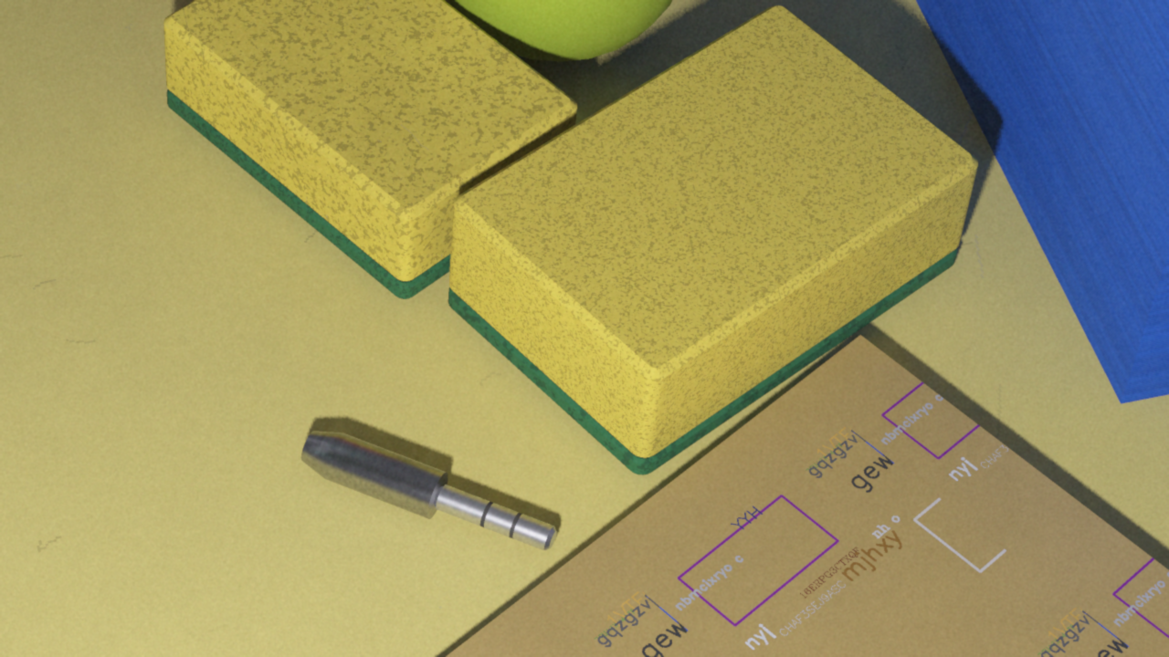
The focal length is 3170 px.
distance from camera to the plug near column 414, row 486 in cm?
75.2 cm

Tell me the distance from the camera to the sponge near column 708, row 235. In cm, please.
77.2 cm

Can you tell how far the spot at column 1097, row 636 is from the camera in cm?
74.0 cm

Quick one: depth of the spot at column 1056, row 570 in cm?
75.2 cm

